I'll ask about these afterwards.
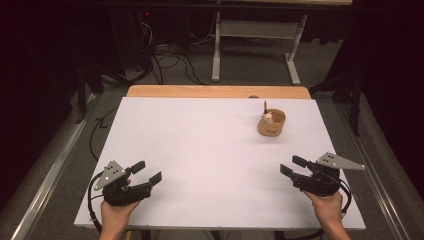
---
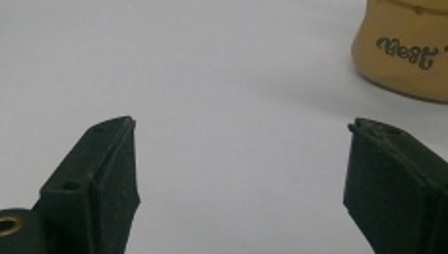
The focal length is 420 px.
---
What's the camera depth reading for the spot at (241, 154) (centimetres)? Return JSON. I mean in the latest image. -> {"value_cm": 24.5}
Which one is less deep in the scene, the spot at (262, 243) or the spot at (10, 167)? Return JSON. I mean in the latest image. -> {"value": "spot at (262, 243)"}
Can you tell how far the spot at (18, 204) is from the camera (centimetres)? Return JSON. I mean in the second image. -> {"value_cm": 24.1}
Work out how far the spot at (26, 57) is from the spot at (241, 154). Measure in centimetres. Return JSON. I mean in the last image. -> {"value_cm": 23.7}
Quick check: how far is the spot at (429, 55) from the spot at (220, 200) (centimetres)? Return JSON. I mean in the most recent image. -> {"value_cm": 13.5}
